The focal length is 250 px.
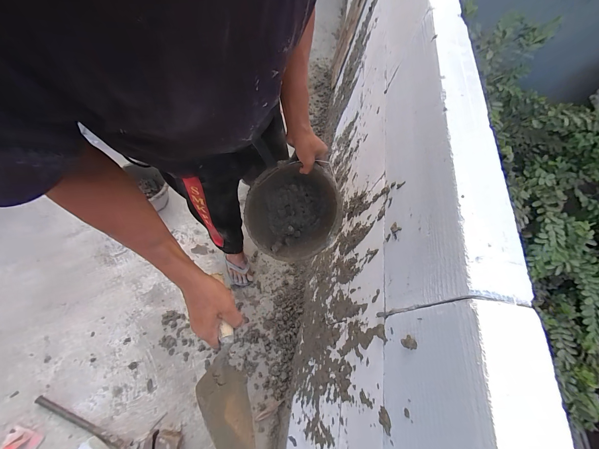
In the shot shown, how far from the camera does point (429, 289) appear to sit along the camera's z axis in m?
0.338

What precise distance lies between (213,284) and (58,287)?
127.3 centimetres

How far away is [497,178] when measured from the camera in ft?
1.131

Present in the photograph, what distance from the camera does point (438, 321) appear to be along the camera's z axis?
313 mm

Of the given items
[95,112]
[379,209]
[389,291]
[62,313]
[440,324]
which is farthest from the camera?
[62,313]

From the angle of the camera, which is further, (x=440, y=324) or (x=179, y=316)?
(x=179, y=316)

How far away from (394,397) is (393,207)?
31.7 cm

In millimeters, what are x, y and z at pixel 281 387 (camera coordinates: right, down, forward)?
(-81, 728, 1130)

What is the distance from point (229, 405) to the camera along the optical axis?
0.390 metres

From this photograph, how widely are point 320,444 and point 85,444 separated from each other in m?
0.911

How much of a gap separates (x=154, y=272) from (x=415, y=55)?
4.356 ft

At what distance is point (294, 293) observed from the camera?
130.9 cm

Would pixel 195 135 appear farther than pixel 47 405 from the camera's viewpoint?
No

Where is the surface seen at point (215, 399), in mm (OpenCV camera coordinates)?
(-127, 265, 384)

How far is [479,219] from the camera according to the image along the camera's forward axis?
30.9 cm

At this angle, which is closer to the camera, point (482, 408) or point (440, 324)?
point (482, 408)

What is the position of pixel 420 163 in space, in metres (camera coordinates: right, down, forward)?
(0.205, -0.104, 0.430)

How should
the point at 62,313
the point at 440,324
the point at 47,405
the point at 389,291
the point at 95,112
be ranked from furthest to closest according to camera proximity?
1. the point at 62,313
2. the point at 47,405
3. the point at 389,291
4. the point at 440,324
5. the point at 95,112

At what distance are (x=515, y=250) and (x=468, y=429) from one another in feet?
0.646

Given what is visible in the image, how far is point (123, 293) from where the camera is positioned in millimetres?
1194

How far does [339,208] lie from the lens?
623 mm

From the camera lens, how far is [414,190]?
431 mm

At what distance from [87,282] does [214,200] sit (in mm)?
994
